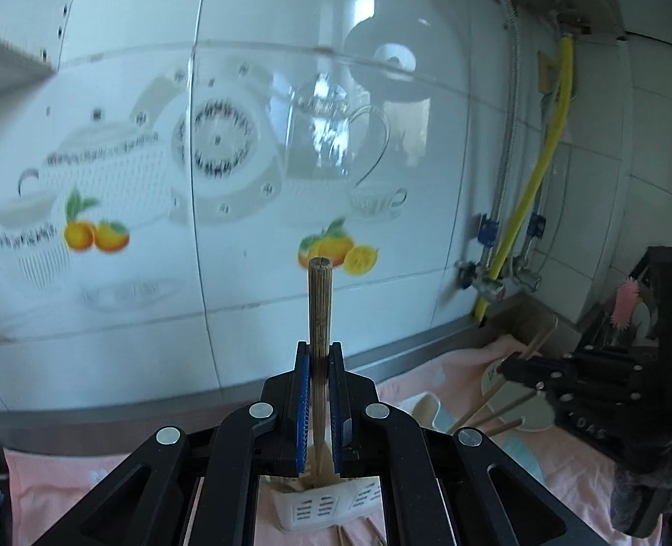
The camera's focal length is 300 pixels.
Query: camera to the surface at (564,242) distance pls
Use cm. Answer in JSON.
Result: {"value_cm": 50.0}
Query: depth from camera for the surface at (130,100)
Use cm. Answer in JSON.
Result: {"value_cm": 16.6}
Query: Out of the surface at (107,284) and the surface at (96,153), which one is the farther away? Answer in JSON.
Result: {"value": "surface at (107,284)"}
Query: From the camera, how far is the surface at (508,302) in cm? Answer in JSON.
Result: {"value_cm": 56.4}
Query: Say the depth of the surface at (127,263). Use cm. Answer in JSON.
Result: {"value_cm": 21.9}
